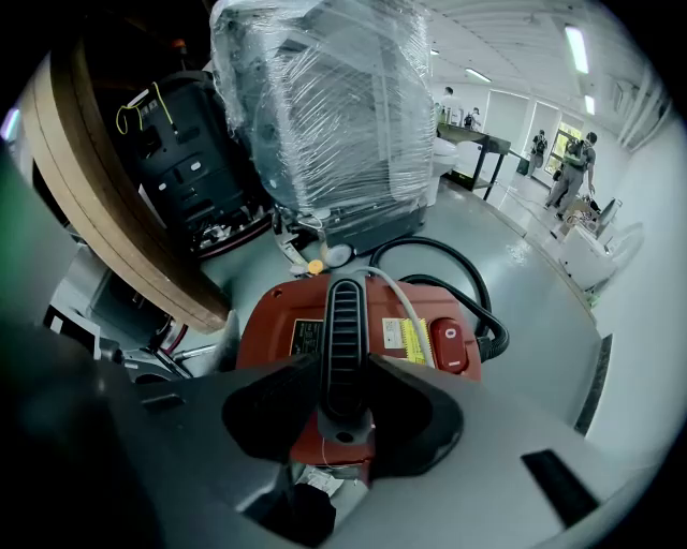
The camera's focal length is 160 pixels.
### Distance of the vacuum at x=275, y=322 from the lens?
14.6cm

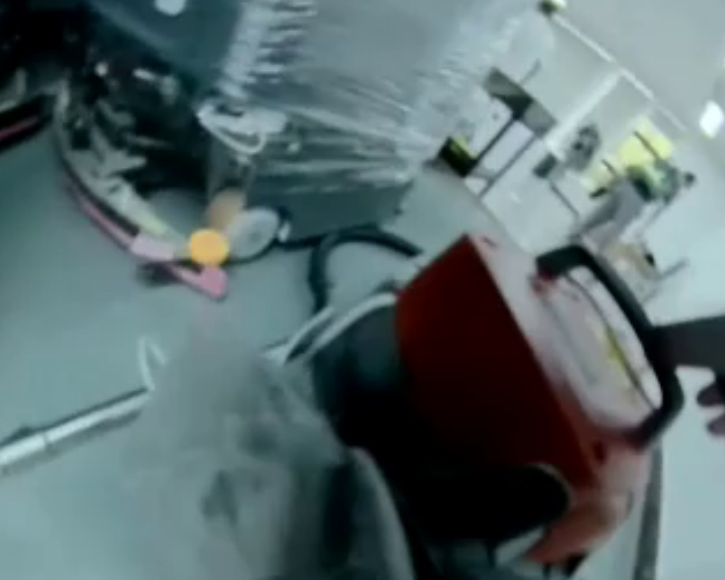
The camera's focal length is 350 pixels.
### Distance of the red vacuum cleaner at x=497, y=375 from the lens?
14.2cm

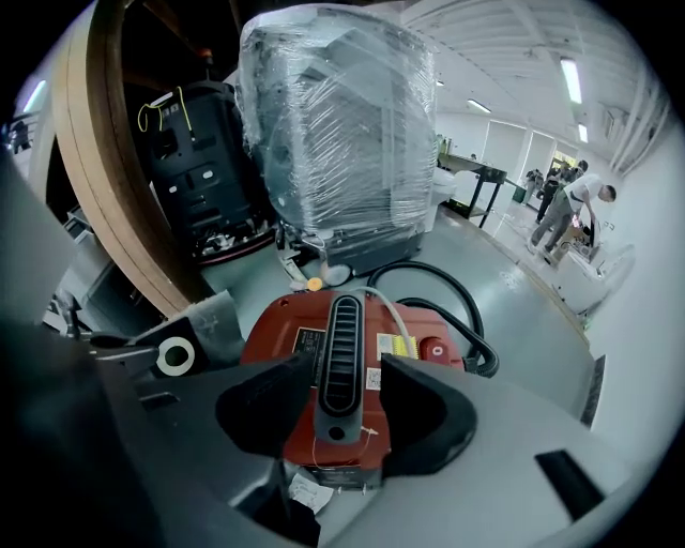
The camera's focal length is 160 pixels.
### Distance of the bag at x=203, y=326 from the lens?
21.1cm

